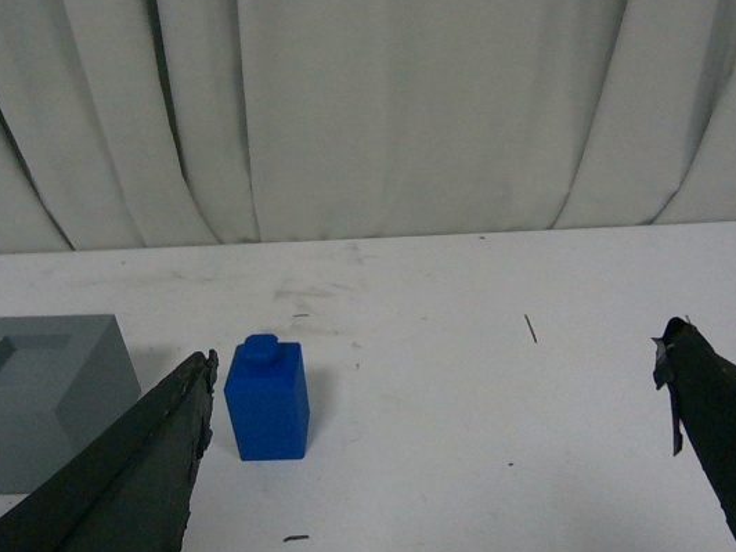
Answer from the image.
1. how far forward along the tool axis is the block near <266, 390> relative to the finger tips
6.8 inches.
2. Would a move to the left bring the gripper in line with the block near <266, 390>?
Yes.
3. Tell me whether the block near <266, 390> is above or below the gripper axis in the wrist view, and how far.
7.4 inches down.
